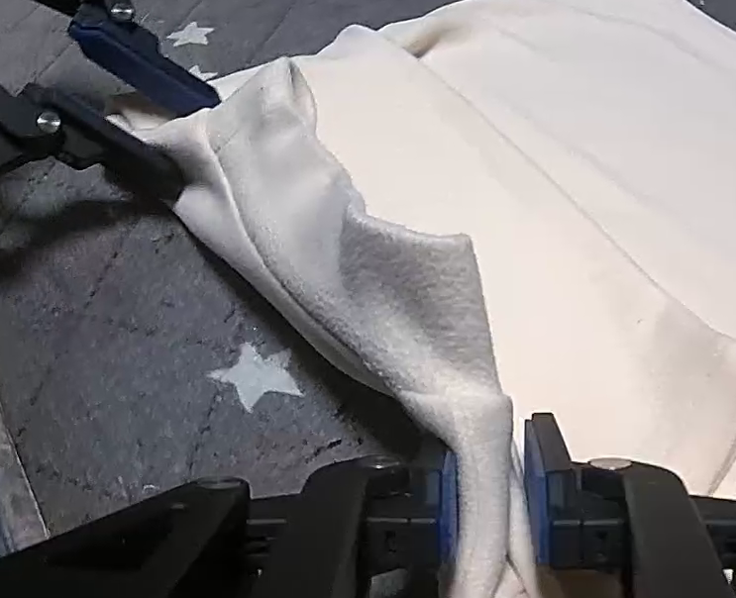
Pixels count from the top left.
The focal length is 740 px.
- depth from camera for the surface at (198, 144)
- 222 mm.
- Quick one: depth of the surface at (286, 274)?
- 167 mm.
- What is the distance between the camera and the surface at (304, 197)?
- 168 mm.
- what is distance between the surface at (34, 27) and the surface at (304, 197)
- 282 mm.
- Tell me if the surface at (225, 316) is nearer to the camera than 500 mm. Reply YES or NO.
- YES.
